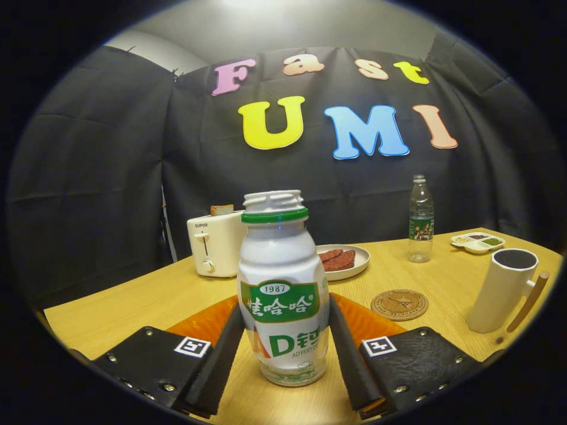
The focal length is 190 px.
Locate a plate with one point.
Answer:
(358, 262)

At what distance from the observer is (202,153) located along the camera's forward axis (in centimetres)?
74.6

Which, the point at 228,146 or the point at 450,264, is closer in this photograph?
the point at 450,264

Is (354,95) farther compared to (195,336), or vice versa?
(354,95)

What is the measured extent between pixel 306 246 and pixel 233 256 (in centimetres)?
31.3

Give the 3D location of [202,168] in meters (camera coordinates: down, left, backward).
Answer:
(-0.213, 0.338, -0.746)

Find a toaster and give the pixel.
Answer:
(215,245)

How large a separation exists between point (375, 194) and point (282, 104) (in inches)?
23.56

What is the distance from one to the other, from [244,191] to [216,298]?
52.9cm

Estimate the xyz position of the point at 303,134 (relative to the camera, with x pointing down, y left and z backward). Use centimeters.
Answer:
(-36.6, -8.0, -72.7)

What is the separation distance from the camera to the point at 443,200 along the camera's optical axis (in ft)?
2.042

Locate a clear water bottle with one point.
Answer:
(421, 219)

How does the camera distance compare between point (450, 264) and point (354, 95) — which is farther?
point (354, 95)

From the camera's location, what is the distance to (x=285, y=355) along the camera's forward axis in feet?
0.305

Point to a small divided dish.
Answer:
[478, 242]

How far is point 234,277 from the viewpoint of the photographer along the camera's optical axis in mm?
383

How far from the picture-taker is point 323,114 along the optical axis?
71.2 centimetres

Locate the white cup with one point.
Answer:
[502, 290]

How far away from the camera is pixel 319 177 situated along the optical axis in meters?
0.720

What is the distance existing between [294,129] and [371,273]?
0.680 m

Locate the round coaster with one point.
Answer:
[399, 304]

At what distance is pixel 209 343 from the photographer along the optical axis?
6.3cm

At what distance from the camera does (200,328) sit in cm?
8.2
